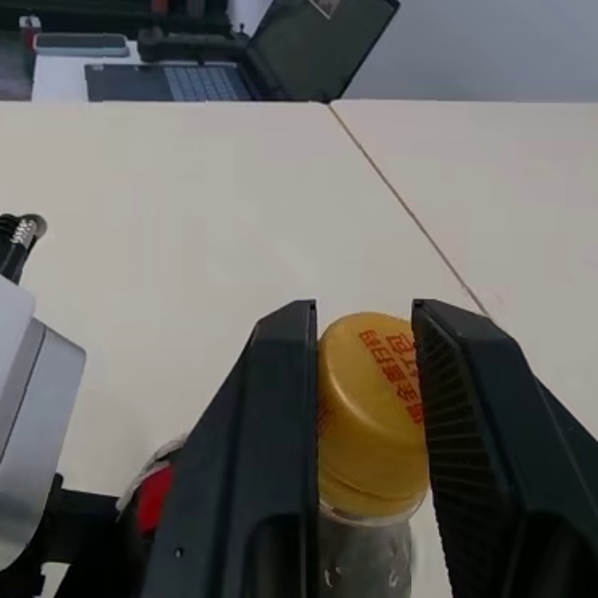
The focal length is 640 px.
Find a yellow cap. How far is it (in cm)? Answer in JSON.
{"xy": [370, 404], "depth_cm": 8.8}
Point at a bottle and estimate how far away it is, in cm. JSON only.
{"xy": [375, 478], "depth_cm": 9.0}
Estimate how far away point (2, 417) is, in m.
0.102
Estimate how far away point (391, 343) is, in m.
0.100
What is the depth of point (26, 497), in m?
0.103
